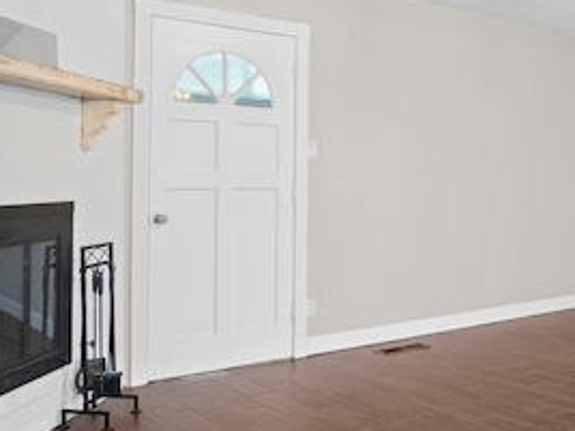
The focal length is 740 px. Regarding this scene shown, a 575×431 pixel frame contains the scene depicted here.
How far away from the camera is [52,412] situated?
379 centimetres

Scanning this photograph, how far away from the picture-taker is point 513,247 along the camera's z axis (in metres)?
5.96

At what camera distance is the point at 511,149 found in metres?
5.92

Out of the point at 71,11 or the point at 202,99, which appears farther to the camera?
the point at 202,99

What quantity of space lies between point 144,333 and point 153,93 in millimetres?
1362

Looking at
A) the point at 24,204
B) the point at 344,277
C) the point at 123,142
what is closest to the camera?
the point at 24,204

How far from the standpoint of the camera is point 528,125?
602 centimetres

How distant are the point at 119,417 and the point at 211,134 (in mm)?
1676

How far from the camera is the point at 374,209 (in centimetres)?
520

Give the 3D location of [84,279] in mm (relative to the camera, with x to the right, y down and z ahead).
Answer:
(-968, 309, 3939)

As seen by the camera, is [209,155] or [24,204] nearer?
[24,204]

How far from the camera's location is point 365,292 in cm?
518

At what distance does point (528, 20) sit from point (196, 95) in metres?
2.92

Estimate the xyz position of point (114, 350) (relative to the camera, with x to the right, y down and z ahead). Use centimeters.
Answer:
(-86, 69, 410)

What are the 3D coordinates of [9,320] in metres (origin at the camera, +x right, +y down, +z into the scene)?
(-1.14, 0.43, 3.44)

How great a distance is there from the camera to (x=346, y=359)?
483 centimetres

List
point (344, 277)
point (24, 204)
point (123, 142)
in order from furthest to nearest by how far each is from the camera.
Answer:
point (344, 277)
point (123, 142)
point (24, 204)

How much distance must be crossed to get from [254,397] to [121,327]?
848 millimetres

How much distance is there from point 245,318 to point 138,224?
35.7 inches

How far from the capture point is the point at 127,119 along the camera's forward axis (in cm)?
434

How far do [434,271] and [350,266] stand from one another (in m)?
0.78

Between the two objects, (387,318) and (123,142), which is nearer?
(123,142)

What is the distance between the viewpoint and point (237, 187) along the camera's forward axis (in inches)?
185
